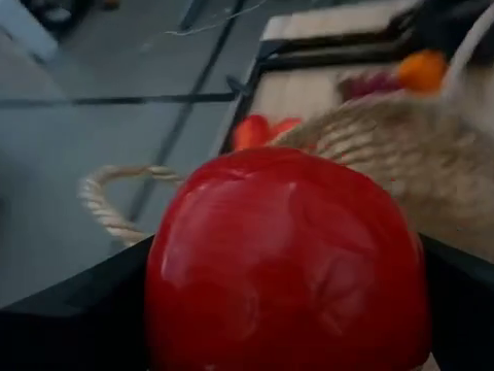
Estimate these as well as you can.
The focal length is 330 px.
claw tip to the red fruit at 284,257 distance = 4.1cm
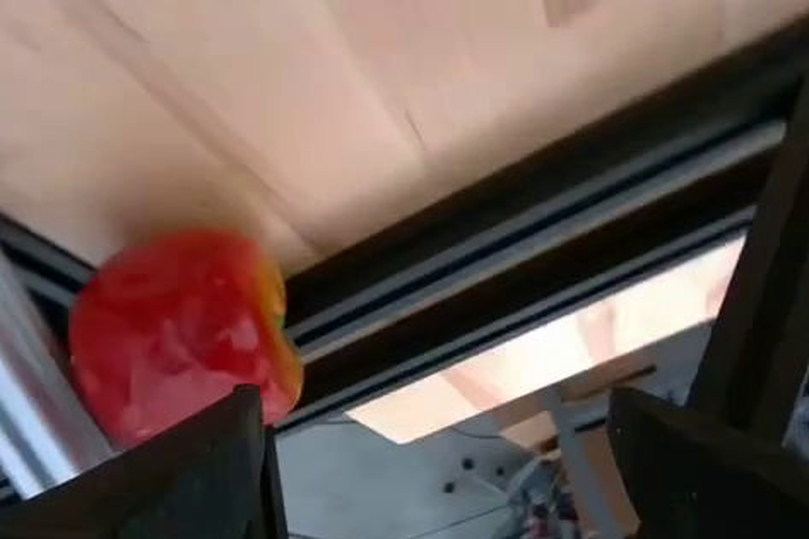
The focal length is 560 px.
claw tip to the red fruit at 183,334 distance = 7.1cm
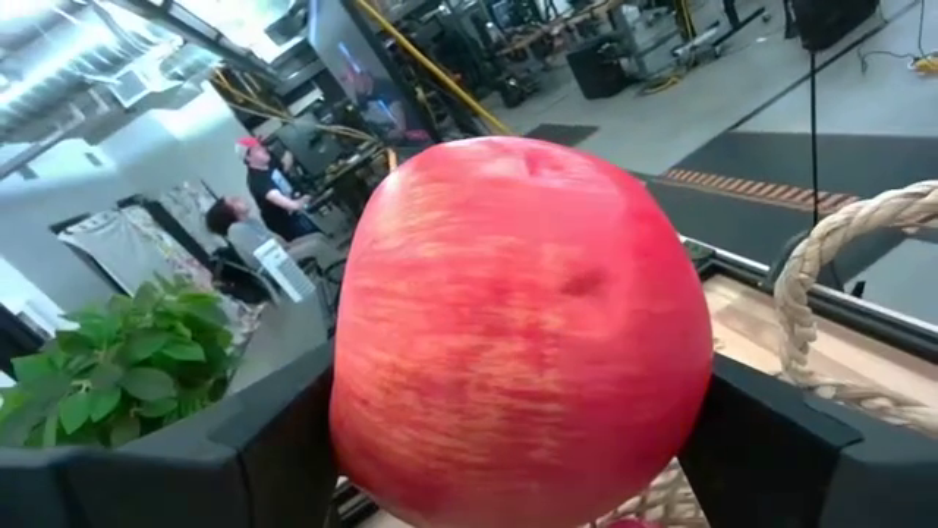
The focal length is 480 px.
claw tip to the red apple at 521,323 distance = 4.2cm
